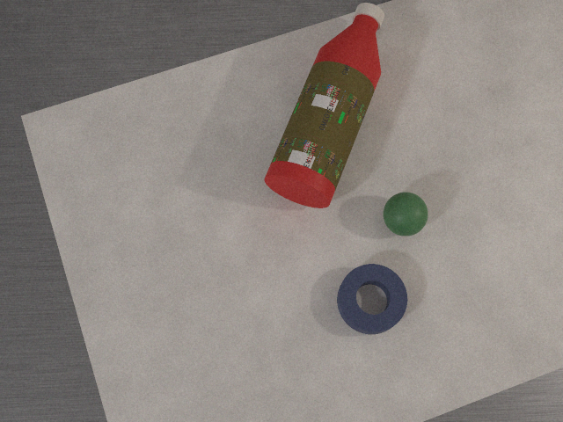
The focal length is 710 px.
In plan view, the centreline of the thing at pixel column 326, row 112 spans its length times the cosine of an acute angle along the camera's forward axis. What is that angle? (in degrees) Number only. 18
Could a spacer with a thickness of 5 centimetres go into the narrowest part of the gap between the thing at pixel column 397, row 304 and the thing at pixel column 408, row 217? Nope.
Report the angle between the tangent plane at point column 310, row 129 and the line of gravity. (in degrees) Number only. 77
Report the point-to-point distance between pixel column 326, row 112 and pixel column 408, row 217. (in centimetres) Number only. 12
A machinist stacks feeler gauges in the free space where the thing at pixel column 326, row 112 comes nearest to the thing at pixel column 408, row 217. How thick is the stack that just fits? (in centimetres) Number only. 5
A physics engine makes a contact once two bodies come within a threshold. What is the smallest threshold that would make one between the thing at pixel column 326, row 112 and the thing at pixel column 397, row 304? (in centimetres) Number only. 6
